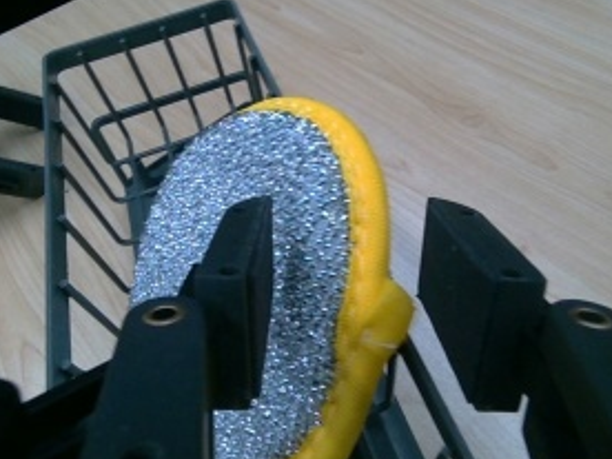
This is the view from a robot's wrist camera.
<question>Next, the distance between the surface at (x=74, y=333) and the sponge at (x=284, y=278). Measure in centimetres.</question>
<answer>~19.3 centimetres</answer>
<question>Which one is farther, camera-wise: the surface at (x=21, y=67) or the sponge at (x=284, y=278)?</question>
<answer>Farther: the surface at (x=21, y=67)</answer>
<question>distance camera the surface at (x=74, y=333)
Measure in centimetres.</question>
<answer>I'd say 24.9 centimetres.</answer>
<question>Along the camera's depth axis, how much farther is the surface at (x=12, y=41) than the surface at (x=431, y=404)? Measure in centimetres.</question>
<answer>I'd say 32.6 centimetres.</answer>
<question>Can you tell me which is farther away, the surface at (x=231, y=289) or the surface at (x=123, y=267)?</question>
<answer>It's the surface at (x=123, y=267).</answer>
